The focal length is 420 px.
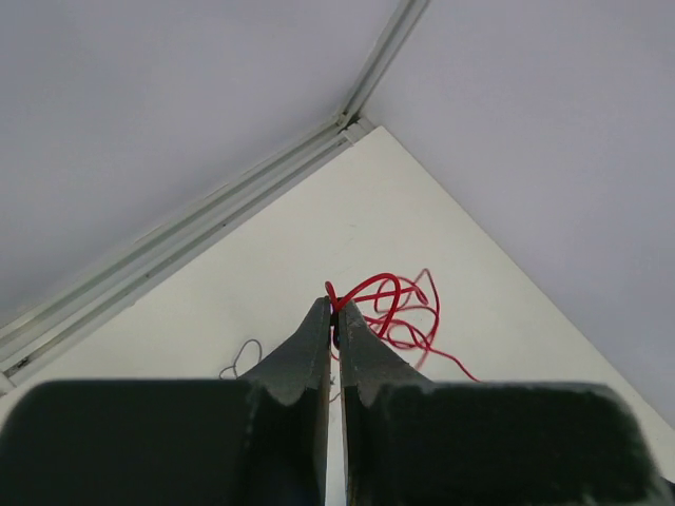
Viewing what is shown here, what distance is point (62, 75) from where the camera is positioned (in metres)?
0.259

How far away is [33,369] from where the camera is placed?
16.46 inches

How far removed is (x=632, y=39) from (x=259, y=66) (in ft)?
1.381

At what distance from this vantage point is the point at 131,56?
289mm

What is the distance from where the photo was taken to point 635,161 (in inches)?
21.10

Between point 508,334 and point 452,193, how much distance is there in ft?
0.864

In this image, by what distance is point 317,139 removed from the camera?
722 millimetres

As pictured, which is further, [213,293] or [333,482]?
[213,293]

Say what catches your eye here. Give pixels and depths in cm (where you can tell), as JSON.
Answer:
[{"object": "white table", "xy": [307, 226], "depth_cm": 60.7}, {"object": "red cable", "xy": [396, 306]}]

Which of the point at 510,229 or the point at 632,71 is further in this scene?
the point at 510,229

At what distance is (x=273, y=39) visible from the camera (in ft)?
1.344

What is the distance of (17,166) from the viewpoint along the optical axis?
29.2 centimetres

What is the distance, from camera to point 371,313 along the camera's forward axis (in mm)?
591

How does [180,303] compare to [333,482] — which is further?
[180,303]

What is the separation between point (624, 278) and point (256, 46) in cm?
62.4

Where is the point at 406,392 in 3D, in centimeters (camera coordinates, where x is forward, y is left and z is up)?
(3.3, -0.5, -1.1)

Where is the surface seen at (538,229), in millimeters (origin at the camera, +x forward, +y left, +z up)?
(683, -329, 50)

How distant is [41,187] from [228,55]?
19.4cm
